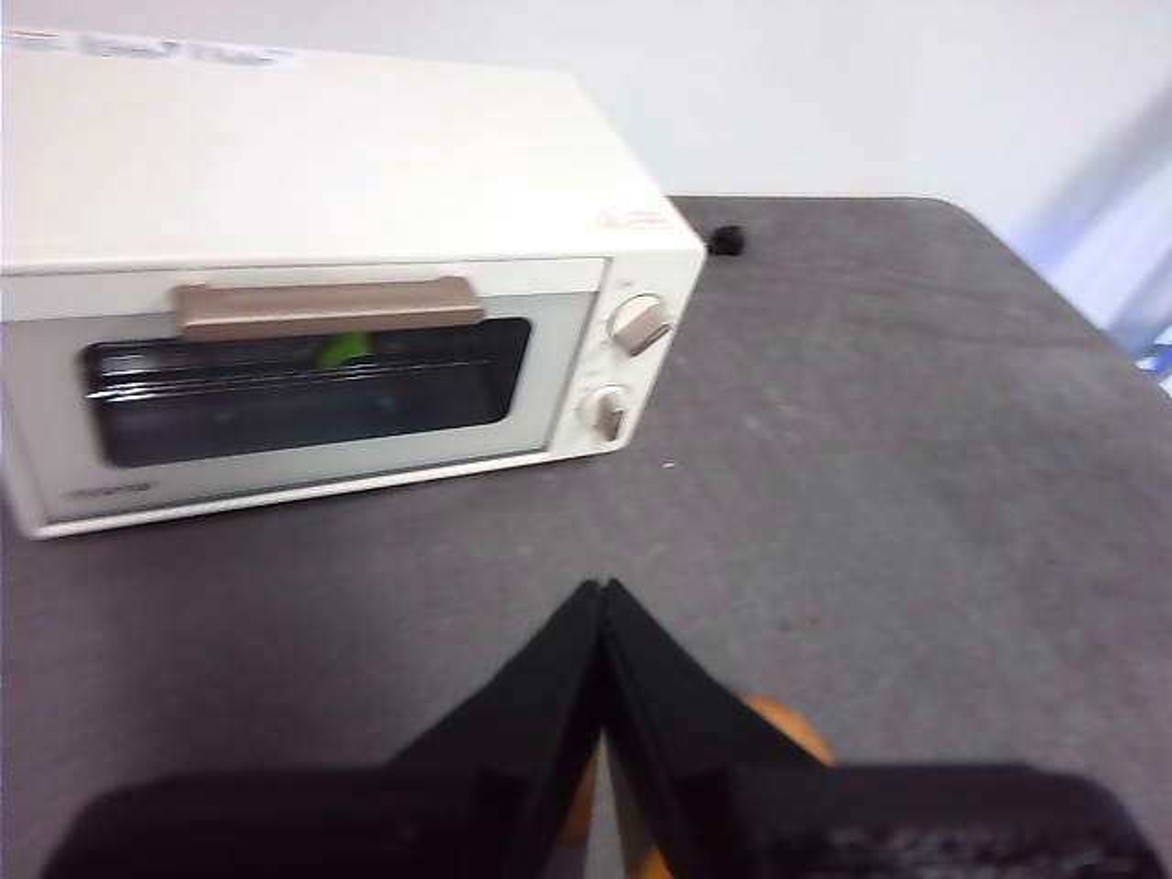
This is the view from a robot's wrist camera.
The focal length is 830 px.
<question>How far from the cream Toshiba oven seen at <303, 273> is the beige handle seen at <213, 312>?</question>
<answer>4.3 cm</answer>
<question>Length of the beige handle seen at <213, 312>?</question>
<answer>13.2 cm</answer>
